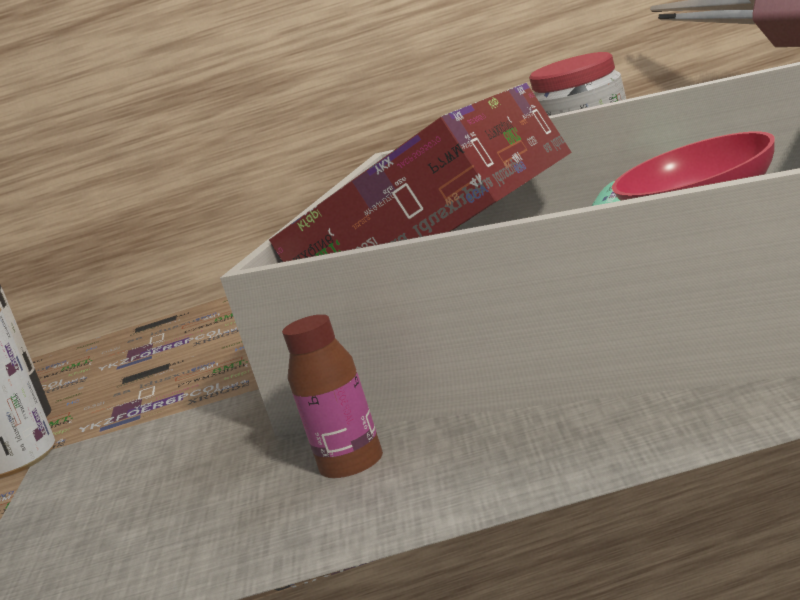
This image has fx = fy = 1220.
> what depth is the bowl at 699,165 at
0.830 m
> Say the depth of the surface at 543,342.
0.757 m
> More than 1.4 m between the camera and the box at 433,178? True or false?
False
> Which is at a greater distance from the camera, the bottle at 330,399 or the surface at 647,89?
The surface at 647,89
> How far apart, point to point, are the bowl at 699,165 and the box at 433,178?
0.183 m
> Say the depth of the surface at 703,220.
0.694 m
> How far are the surface at 543,342 and the bottle at 330,399 from each other?
0.136 m
> Find the distance between the surface at 618,305 and the surface at 699,171.
0.152 m
